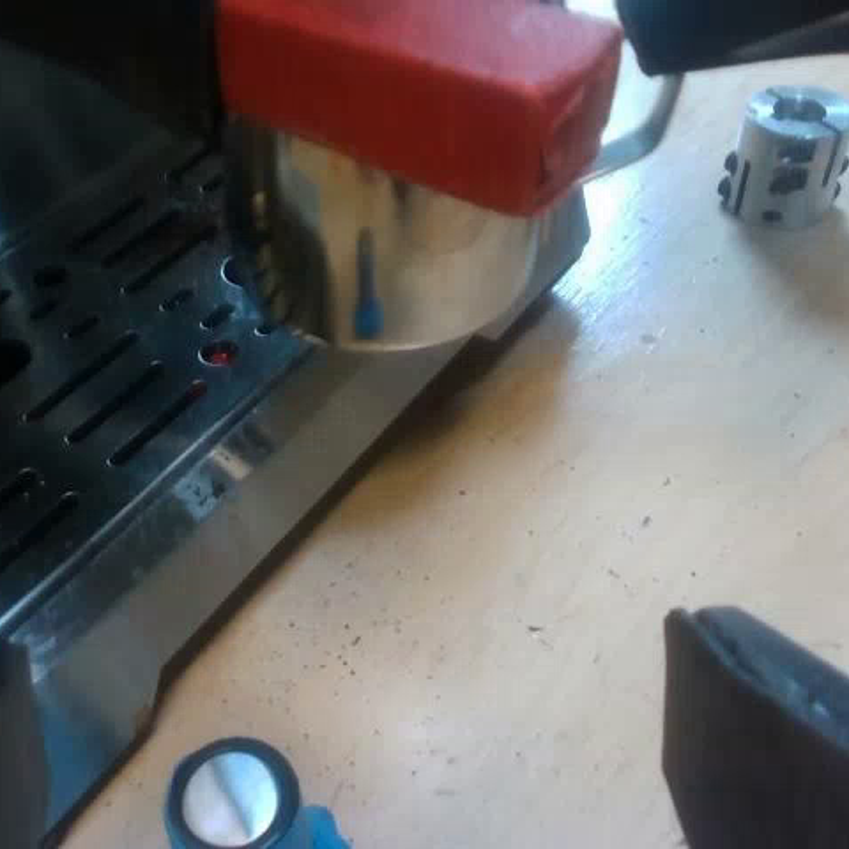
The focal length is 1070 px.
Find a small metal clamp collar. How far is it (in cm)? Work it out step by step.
Pixel: (789, 154)
Endpoints: (768, 226), (808, 86)
Size in pixels = sqrt((808 - 768)^2 + (226 - 86)^2) = 146 px
Physical size ≈ 5.4 cm
Distance = focal length * physical size / size in pixels = 1070 * 5.4 / 146 = 39.6 cm
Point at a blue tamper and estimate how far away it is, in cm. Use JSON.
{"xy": [237, 800], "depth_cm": 19.4}
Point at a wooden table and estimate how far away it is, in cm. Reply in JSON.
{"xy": [582, 513], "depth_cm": 32.3}
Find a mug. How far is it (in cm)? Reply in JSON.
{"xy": [414, 239], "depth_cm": 16.0}
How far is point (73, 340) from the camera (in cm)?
31.1
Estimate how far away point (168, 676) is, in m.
0.294
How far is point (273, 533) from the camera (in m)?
0.291
